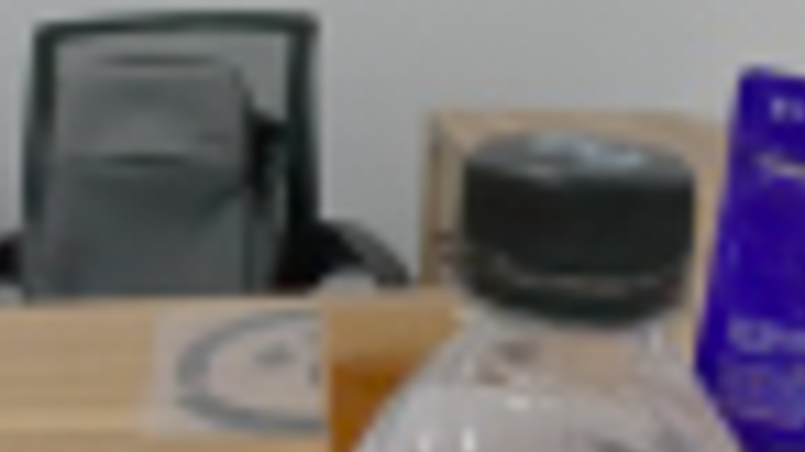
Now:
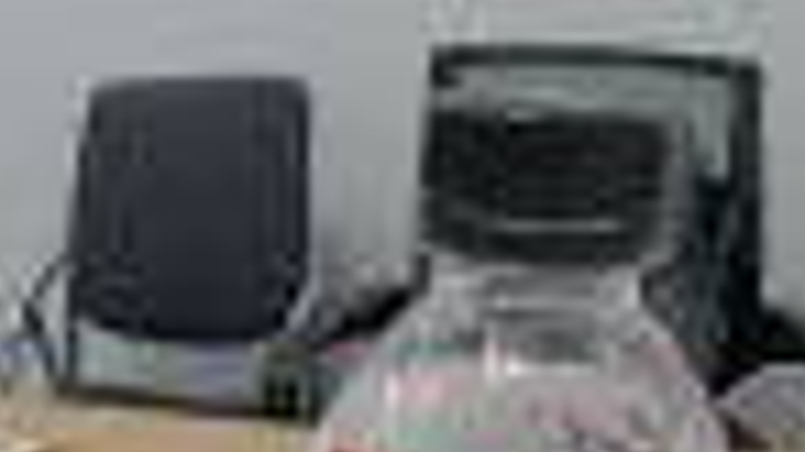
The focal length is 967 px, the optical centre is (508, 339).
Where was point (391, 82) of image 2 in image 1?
[3, 59]
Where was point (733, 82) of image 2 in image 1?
[290, 34]
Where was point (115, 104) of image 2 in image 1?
out of view
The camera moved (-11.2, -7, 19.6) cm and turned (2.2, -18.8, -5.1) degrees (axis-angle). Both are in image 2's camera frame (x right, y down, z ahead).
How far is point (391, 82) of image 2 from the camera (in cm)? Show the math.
Match in image 1: (3, 59)
Lens distortion: too large to triangulate
Depth ≈ 149.1 cm
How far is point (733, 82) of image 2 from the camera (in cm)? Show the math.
Match in image 1: (290, 34)
Lens distortion: too large to triangulate
Depth ≈ 113.8 cm
